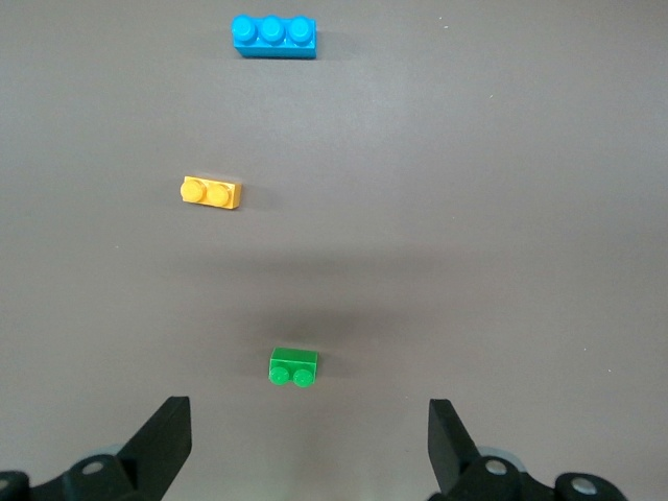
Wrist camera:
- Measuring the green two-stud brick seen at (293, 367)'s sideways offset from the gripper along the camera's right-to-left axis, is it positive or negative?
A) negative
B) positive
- B
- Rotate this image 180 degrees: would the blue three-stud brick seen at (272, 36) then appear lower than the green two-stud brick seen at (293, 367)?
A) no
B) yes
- B
